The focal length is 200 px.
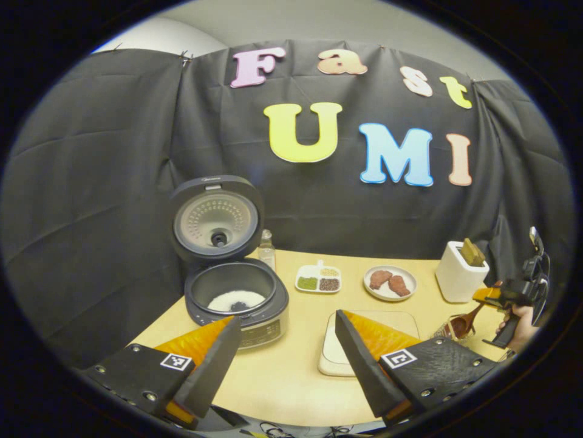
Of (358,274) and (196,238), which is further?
(358,274)

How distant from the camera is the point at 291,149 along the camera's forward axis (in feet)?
2.82

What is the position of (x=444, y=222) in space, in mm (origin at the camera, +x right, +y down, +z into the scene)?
(884, 17, 862)

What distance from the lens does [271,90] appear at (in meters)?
0.78

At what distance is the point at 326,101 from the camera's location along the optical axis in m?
0.77

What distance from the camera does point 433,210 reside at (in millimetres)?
850

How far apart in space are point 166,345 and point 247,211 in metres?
0.44

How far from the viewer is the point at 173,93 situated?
768 millimetres

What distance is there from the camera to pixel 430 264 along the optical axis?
0.78 metres

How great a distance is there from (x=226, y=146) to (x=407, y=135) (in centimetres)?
91.3

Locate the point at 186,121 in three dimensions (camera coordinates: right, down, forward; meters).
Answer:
(-0.588, -0.628, 0.850)

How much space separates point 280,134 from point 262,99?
255 mm

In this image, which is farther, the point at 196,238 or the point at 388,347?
the point at 196,238

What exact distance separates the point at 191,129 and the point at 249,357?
1.17 meters

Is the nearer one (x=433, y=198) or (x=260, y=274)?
(x=260, y=274)

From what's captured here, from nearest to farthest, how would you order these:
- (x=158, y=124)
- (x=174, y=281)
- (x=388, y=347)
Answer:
(x=388, y=347) < (x=158, y=124) < (x=174, y=281)

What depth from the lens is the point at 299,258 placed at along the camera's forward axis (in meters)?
0.92

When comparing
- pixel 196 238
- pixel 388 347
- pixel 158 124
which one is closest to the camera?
pixel 388 347

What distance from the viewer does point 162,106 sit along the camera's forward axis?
738 mm

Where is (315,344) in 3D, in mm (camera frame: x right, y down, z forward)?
(68, 384, 423)

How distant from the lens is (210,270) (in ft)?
1.61

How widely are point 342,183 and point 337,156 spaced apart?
14.5cm

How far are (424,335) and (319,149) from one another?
938 millimetres
